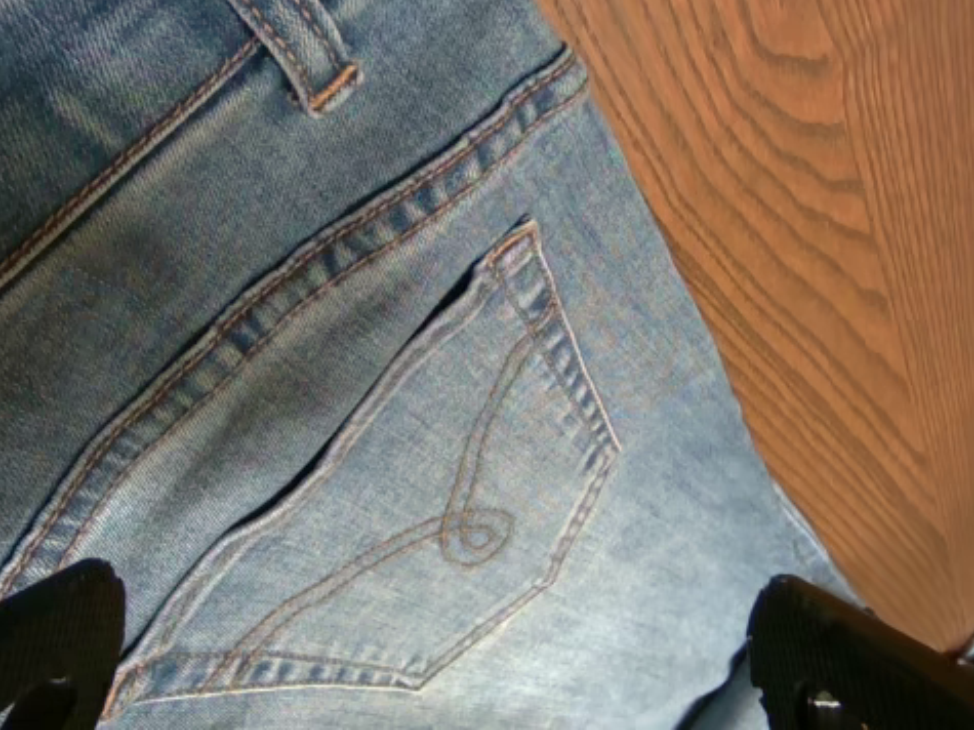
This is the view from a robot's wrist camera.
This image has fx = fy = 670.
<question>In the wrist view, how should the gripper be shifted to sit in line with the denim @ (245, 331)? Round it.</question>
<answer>4 cm left, then 1 cm up</answer>
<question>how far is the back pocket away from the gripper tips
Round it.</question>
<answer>12 cm</answer>
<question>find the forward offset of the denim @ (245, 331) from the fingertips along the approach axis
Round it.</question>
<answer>7 cm</answer>
